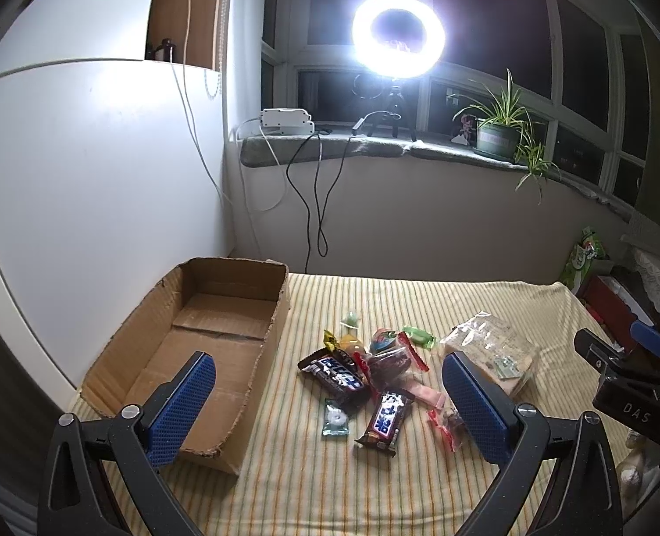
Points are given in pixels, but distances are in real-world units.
The direct distance between the spot at <192, 90> and the spot at <515, 256> works out to 40 inches.
Of the spot at <220, 414> and the spot at <192, 90>, the lower depth value goes to the spot at <220, 414>.
The additional distance from the camera to the spot at <484, 211>, beyond the spot at <133, 349>, is 17 inches.
Along the camera's viewing axis, the spot at <244, 77> is 25 inches out.
